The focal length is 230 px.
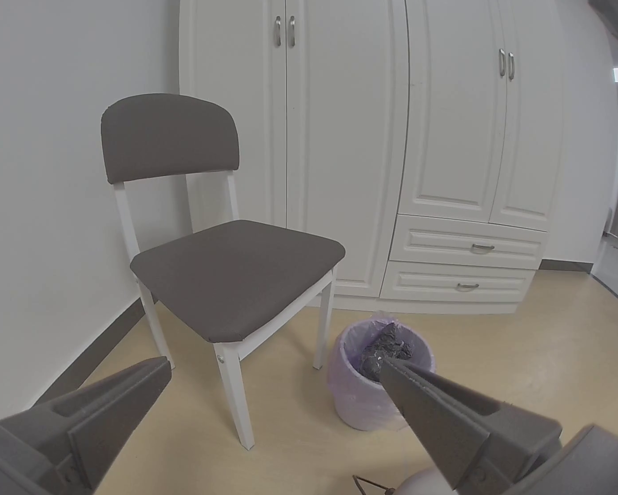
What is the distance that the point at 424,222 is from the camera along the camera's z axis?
2.690ft

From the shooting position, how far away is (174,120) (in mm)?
454

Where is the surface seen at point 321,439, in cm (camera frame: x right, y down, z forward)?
(5.1, 49.5, 49.4)

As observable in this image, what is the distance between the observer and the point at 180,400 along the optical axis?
1.731 ft

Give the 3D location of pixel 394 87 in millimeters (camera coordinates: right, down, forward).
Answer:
(293, -510, 646)

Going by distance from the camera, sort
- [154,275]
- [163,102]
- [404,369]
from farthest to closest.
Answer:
[163,102], [154,275], [404,369]

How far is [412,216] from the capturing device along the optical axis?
0.81m

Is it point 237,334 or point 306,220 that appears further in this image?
point 306,220

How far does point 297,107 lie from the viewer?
68.7cm

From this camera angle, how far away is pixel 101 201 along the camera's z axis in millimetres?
589

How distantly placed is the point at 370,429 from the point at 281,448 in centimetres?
23.3

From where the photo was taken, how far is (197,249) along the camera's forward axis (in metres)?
0.47

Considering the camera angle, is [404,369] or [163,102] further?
[163,102]

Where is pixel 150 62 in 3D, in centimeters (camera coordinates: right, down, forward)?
(-65.7, -82.8, 68.4)

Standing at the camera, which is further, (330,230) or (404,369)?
(330,230)

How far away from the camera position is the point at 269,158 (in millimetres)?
758

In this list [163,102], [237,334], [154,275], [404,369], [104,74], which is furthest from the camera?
[104,74]

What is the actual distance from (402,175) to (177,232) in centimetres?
103.2

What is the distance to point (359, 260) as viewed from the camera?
0.90 metres

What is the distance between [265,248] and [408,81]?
0.70 meters

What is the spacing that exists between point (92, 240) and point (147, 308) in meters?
0.35

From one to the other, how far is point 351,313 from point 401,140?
0.71 m

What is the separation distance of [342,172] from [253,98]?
0.40 m
